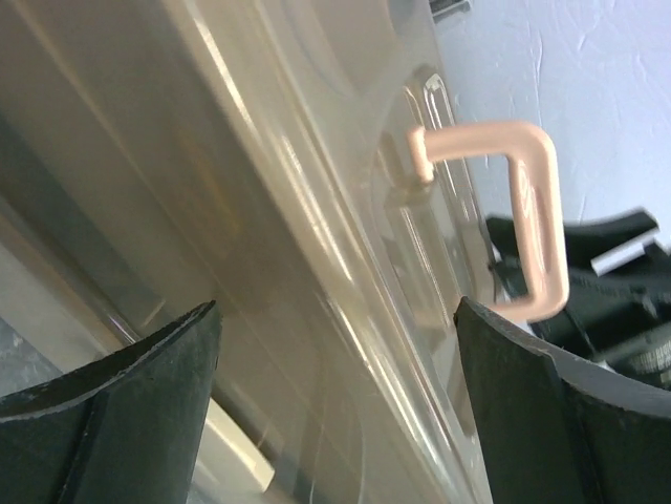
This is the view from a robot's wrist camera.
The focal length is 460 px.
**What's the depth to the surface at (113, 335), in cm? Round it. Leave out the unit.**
17

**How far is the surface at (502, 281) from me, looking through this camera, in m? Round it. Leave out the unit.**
0.28

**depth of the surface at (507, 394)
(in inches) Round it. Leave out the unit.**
4

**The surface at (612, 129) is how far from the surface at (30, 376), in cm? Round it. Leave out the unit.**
60

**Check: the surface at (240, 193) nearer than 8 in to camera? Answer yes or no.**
yes

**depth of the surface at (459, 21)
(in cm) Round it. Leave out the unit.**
55

